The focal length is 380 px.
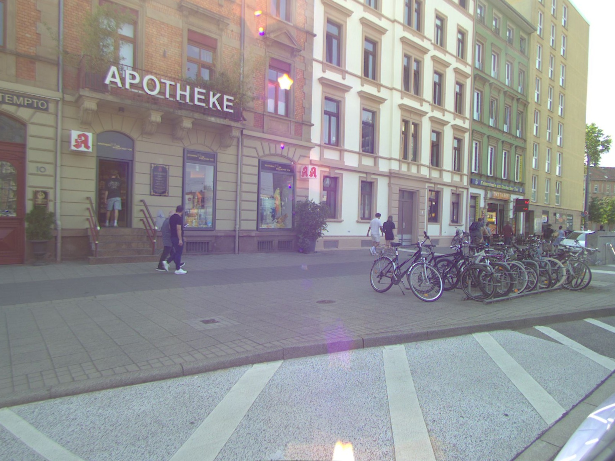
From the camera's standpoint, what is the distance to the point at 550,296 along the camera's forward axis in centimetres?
769

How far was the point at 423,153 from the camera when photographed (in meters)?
22.0

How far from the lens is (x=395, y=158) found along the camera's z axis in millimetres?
20279

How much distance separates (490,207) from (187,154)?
22600 mm

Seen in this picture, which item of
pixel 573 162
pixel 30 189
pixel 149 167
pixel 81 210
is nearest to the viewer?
pixel 30 189

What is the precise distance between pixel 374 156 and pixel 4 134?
15.1 m

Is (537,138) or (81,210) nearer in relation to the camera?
(81,210)

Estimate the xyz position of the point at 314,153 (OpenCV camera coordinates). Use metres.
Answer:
(0.29, -3.26, 16.83)

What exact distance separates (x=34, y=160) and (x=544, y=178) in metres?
36.7

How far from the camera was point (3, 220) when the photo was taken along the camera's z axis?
32.7 feet

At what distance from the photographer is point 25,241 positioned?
10108mm

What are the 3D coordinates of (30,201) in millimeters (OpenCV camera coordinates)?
(-7489, -755, 10055)

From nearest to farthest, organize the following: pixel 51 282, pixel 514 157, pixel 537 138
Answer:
1. pixel 51 282
2. pixel 514 157
3. pixel 537 138

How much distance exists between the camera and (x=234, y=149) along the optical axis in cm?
1422

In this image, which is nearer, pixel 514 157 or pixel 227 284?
pixel 227 284

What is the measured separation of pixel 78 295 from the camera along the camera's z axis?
6381 millimetres

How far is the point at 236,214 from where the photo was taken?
14323 millimetres

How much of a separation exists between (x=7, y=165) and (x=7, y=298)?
577 cm

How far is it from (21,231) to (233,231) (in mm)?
6456

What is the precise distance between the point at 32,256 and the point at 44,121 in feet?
11.7

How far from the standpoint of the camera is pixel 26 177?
10.1 meters

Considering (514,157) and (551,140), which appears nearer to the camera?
(514,157)

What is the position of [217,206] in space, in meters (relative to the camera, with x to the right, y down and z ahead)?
(-3.29, -0.86, 13.85)
